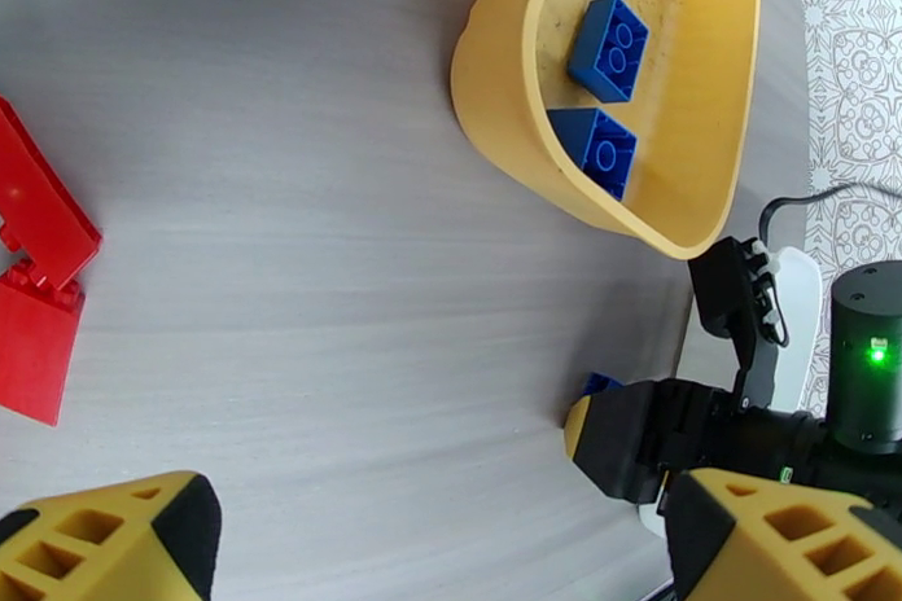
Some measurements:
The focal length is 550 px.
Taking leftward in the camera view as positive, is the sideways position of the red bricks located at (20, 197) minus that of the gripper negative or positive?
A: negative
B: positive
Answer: B
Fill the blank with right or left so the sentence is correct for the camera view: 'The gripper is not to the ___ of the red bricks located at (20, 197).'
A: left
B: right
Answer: A
